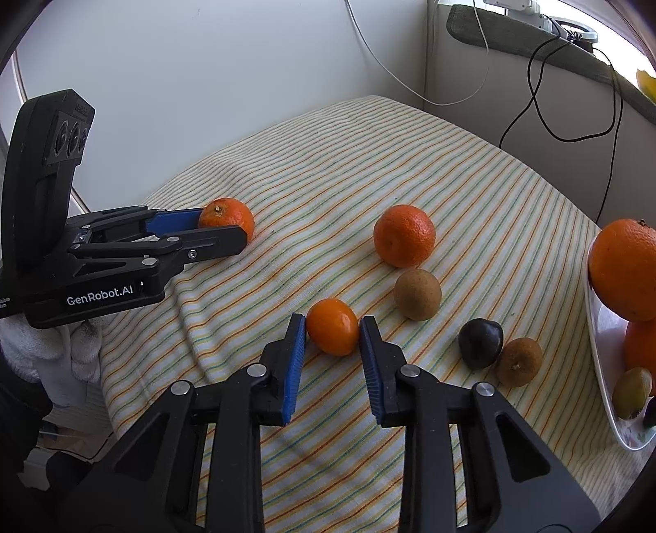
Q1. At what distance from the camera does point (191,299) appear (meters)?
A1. 0.141 m

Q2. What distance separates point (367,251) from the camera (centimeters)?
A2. 16.0 cm

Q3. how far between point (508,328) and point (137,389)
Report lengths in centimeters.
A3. 22.4 cm

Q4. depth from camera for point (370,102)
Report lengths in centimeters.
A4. 30.9 cm

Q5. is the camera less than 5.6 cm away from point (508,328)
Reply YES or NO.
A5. NO

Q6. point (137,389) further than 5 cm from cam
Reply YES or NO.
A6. YES

